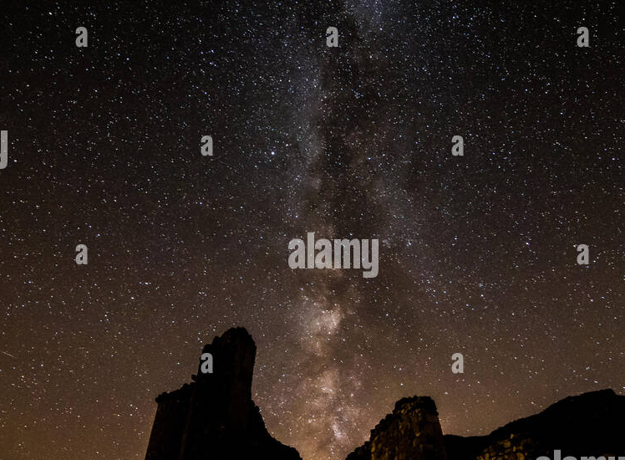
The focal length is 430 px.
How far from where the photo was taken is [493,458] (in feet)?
29.1

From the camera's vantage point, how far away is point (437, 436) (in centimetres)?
1281

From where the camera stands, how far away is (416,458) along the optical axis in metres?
12.5

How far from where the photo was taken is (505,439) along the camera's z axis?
901 cm
